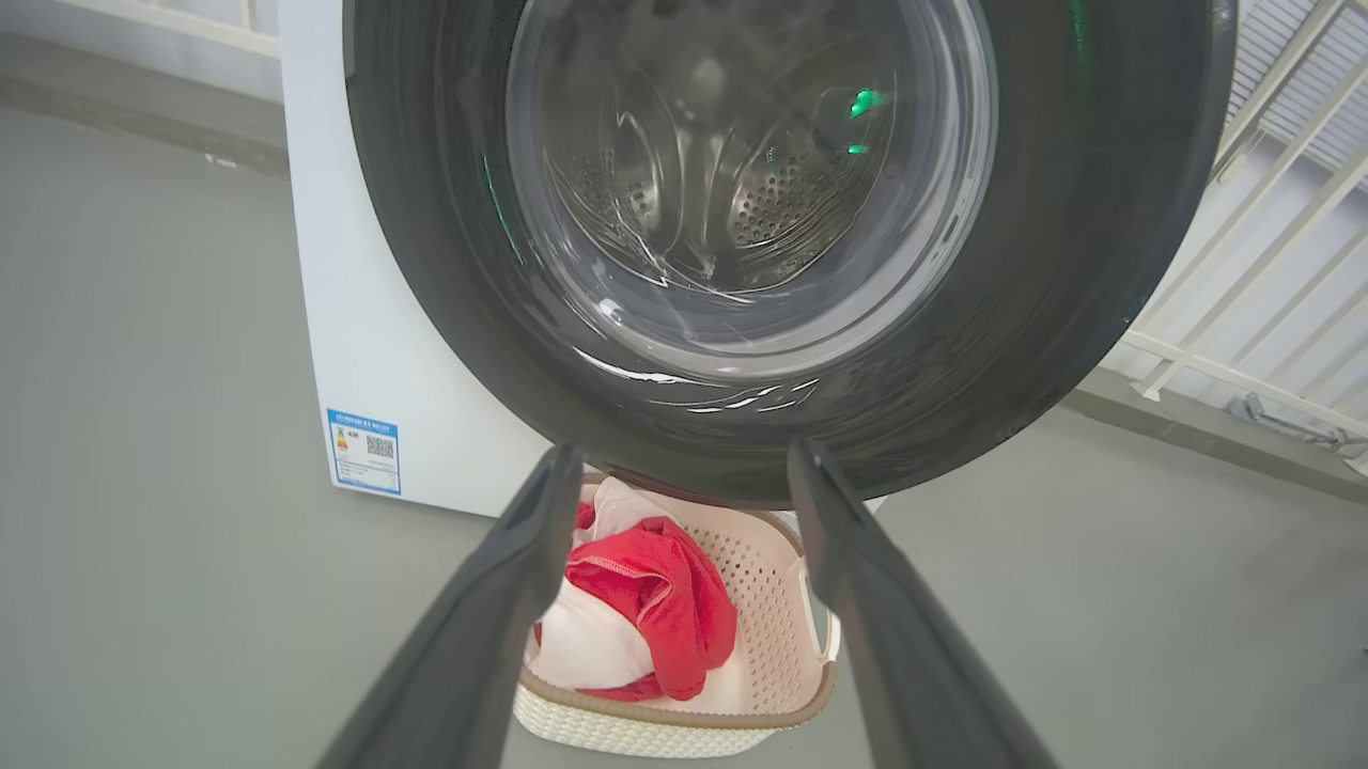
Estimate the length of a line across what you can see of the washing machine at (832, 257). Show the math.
Physical span ~ 63.3 cm
Opposite edges: (300, 257), (1171, 257)
Apparent span = 1171 - 300 = 871 px
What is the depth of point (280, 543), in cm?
56.1
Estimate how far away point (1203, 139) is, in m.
0.242
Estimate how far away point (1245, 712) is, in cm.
80.3
